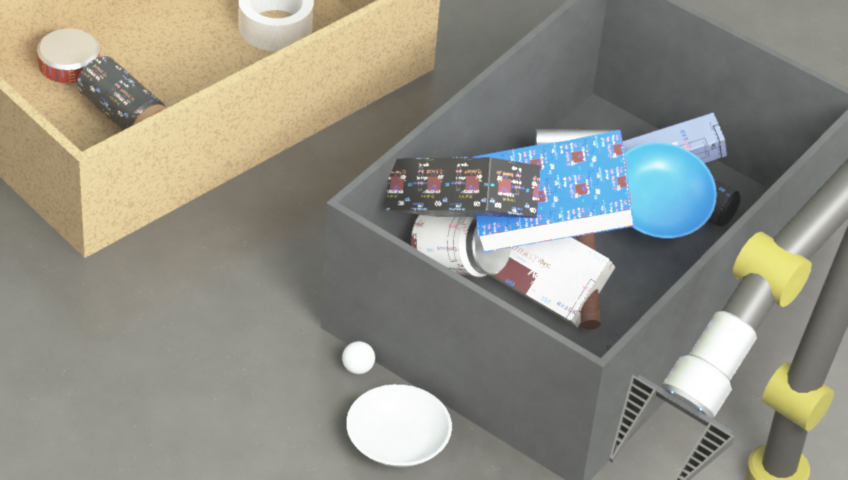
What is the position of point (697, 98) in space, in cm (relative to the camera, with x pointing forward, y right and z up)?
(318.0, 36.8, 19.1)

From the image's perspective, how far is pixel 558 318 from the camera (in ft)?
9.831

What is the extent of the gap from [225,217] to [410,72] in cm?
37.2

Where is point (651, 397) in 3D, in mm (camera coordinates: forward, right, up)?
(2434, 234, -162)

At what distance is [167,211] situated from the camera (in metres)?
3.087

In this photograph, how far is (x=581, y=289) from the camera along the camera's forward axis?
2959mm

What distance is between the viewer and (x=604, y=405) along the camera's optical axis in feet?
8.932

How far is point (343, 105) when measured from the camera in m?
3.222

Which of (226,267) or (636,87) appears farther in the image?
(636,87)

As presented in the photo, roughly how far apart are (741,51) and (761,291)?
0.699 metres

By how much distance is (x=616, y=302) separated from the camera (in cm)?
302.3

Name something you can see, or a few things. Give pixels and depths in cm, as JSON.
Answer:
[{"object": "bowl", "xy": [399, 425], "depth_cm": 285.4}]

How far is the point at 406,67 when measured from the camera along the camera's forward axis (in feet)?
10.739

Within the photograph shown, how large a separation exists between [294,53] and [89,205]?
0.339 metres

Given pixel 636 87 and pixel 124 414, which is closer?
pixel 124 414

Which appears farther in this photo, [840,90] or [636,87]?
[636,87]

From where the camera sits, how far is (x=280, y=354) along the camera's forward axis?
9.606 feet

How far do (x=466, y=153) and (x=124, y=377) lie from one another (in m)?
0.531
